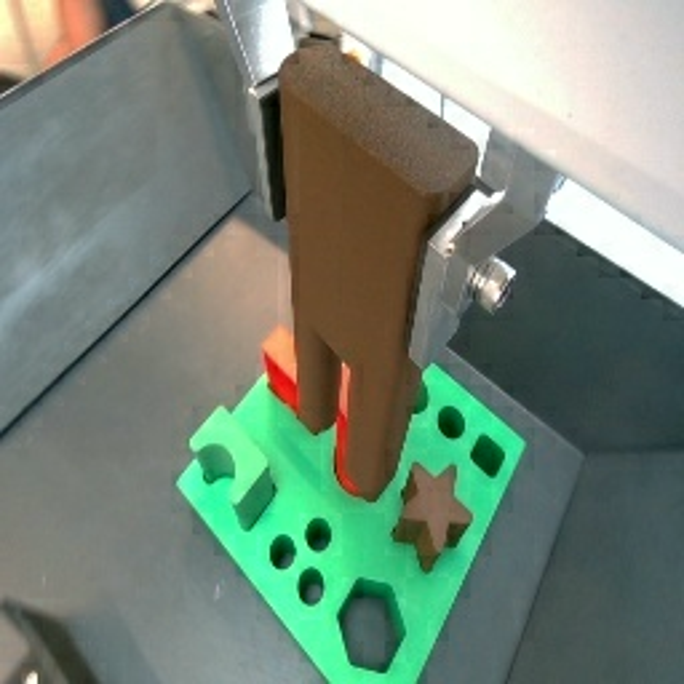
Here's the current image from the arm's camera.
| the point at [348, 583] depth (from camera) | 13.3 inches. |
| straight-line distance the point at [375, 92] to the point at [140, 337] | 17.8 inches. |
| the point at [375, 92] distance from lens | 4.7 inches. |
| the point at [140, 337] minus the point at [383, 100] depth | 14.9 inches. |
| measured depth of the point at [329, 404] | 8.7 inches. |
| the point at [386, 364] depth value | 5.8 inches. |
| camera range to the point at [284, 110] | 5.0 inches. |
